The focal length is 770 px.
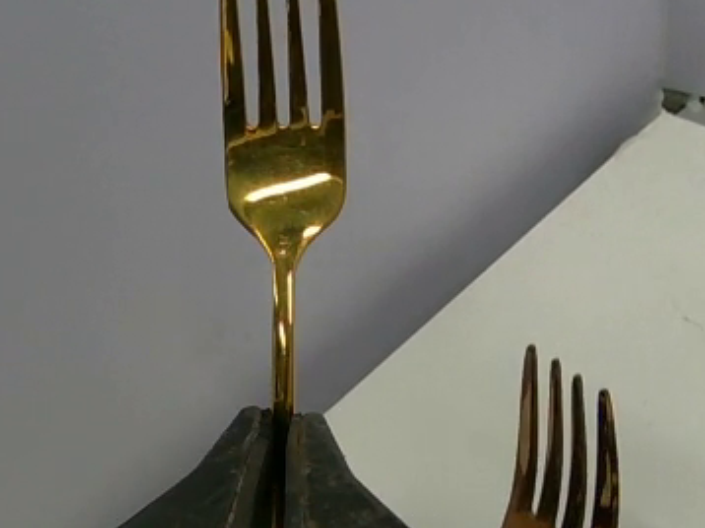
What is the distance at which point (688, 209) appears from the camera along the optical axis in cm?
40.9

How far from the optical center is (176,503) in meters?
0.093

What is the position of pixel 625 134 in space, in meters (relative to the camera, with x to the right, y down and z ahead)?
(0.164, -0.077, 0.484)

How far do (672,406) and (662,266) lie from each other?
0.275 ft

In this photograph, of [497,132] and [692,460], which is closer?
[692,460]

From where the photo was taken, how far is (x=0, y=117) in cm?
24.3

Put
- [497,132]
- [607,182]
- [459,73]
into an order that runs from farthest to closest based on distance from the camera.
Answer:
[607,182] → [497,132] → [459,73]

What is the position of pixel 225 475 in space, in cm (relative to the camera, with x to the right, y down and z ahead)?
(-1.7, 2.9, 10.3)

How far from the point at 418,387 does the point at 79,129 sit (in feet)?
0.625

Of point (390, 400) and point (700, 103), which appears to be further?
point (700, 103)

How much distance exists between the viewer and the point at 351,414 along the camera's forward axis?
1.183 feet

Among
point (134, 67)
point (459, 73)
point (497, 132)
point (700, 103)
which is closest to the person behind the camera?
point (134, 67)

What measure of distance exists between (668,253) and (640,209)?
33mm

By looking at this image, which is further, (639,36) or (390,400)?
(639,36)

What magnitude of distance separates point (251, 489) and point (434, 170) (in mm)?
305

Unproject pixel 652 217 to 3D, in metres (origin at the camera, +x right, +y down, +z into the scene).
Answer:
(0.155, -0.023, 0.410)

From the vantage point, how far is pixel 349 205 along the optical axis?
359mm

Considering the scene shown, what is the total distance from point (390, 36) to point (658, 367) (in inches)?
7.25

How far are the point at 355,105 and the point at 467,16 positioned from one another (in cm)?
7.0

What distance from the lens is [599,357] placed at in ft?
1.150

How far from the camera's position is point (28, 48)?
0.240 m

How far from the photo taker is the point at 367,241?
37.8 cm

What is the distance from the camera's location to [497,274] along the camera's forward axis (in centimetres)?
39.8
